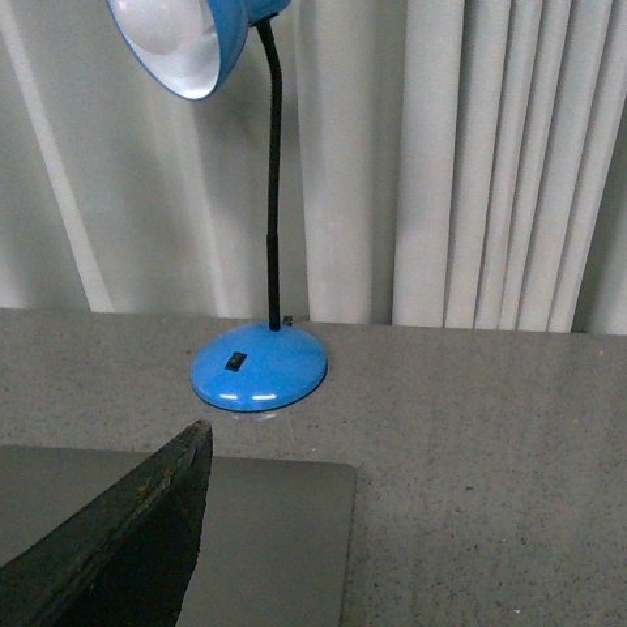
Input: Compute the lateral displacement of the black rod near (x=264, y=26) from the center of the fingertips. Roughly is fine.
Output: 10cm left
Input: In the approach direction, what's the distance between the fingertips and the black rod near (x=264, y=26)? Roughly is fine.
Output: Around 40cm
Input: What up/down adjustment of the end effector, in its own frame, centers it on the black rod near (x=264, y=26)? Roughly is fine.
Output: 7cm up
